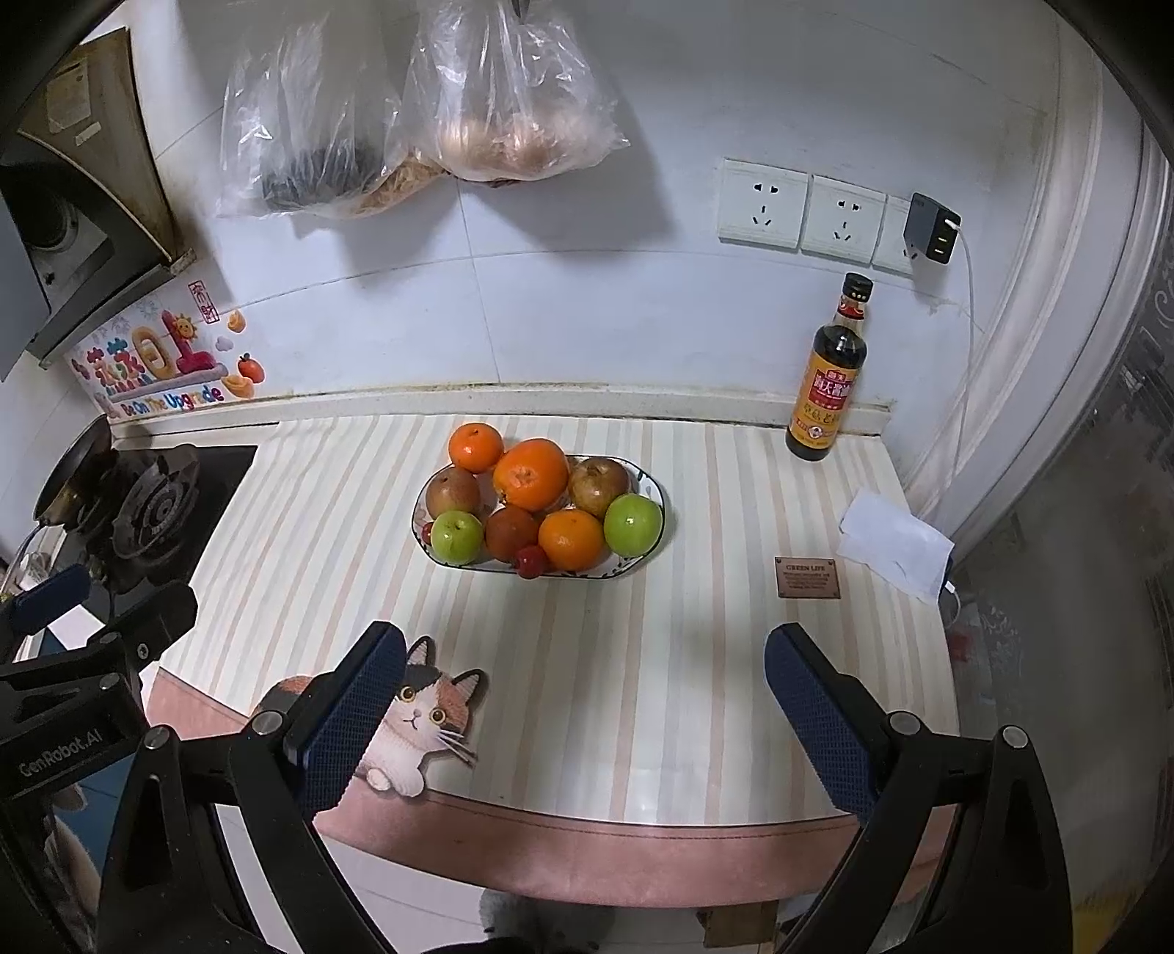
The real-world width of the brighter orange seen at [569, 534] is close to 6.2 centimeters.
Straight-line distance, the small card seen at [800, 577] to the white cloth seen at [882, 538]: 11.5 centimeters.
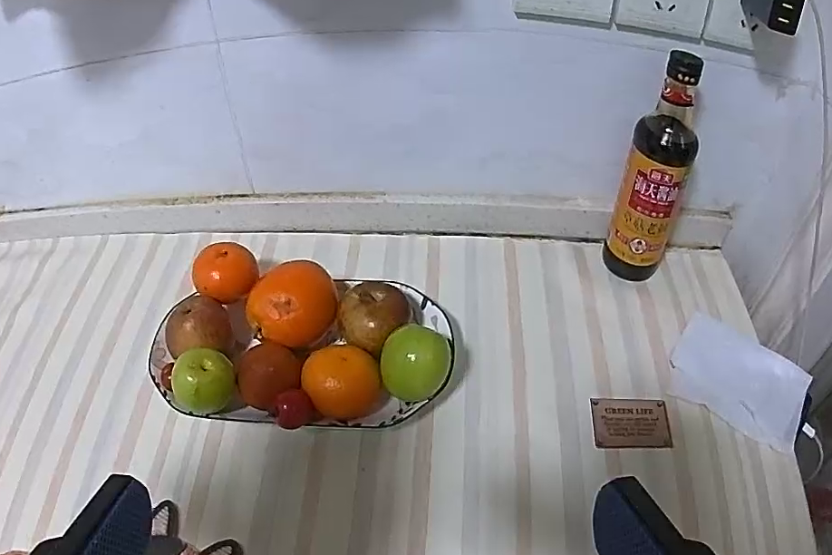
Straight-line distance, the dark sauce bottle seen at [663, 142] to the plate seen at [391, 413]: 33.5 centimeters.
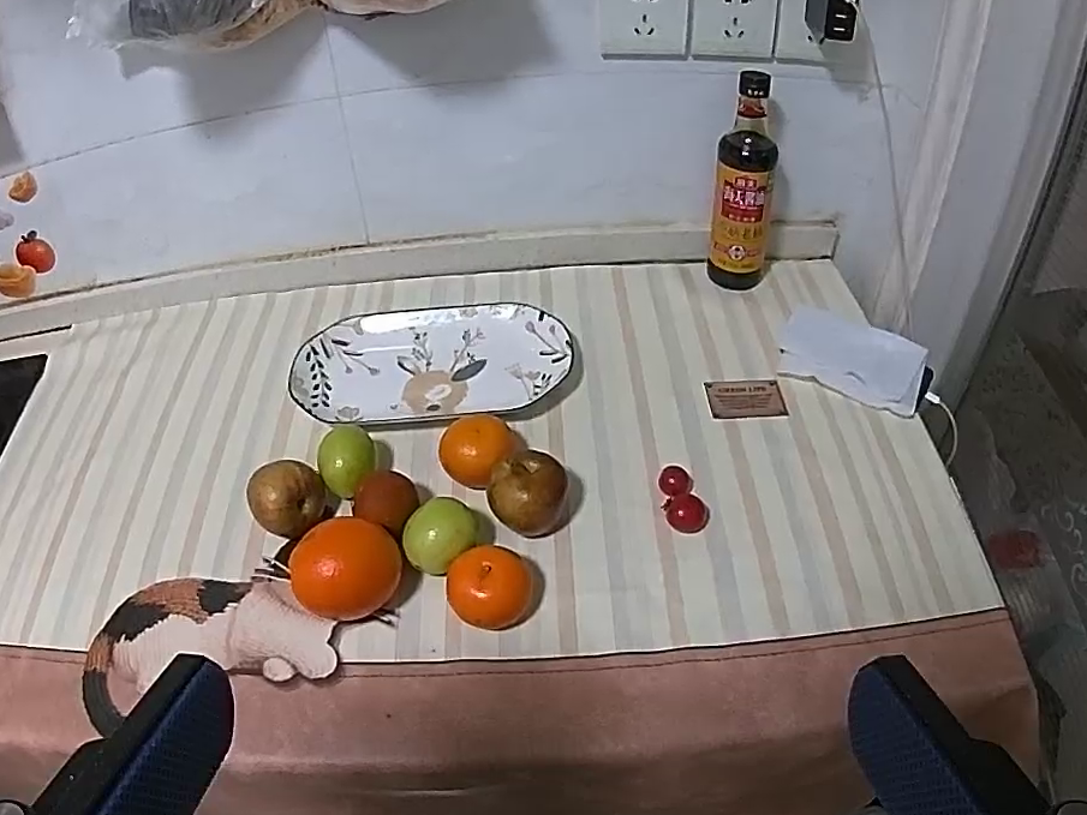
Straight-line distance, the white cloth seen at [876, 366] to the small card seen at [735, 399]: 15.3 centimeters.
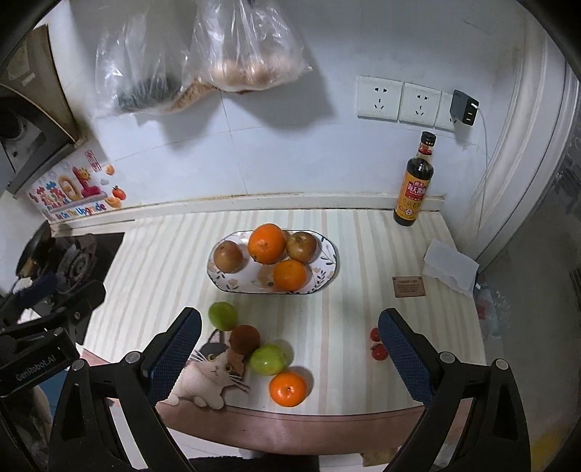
Straight-line distance, the dark sauce bottle seen at [418, 174] to the green apple seen at [269, 359]: 45.8 centimeters.
